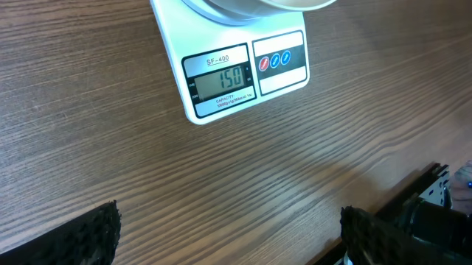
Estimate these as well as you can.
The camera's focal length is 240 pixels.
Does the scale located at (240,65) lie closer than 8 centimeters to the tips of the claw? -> no
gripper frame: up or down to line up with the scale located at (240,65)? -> up
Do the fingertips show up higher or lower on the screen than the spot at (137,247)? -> higher
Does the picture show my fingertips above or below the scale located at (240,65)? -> below
